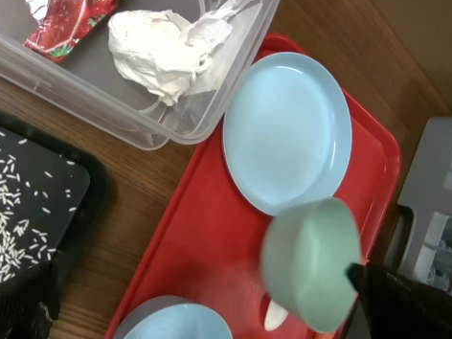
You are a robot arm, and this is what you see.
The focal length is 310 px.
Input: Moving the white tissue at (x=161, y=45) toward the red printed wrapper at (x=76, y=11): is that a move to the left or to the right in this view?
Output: left
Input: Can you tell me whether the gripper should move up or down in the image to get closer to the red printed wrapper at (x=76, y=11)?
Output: up
